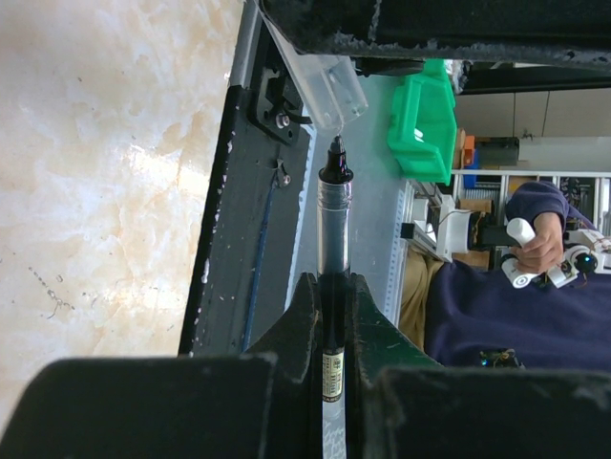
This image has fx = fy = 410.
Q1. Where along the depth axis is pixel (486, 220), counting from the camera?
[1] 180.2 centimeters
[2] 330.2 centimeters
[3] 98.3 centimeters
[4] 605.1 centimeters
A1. 3

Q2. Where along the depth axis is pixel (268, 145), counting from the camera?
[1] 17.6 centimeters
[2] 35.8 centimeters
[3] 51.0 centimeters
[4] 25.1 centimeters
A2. 2

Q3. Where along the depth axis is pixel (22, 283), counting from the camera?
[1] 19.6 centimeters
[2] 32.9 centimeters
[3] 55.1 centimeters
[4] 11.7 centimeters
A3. 1

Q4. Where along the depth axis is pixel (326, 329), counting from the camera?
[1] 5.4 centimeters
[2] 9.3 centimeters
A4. 2

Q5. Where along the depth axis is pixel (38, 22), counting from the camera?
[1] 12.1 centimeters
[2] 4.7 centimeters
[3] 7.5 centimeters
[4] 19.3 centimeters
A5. 4

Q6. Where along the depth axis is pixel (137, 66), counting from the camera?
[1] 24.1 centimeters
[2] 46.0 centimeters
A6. 1

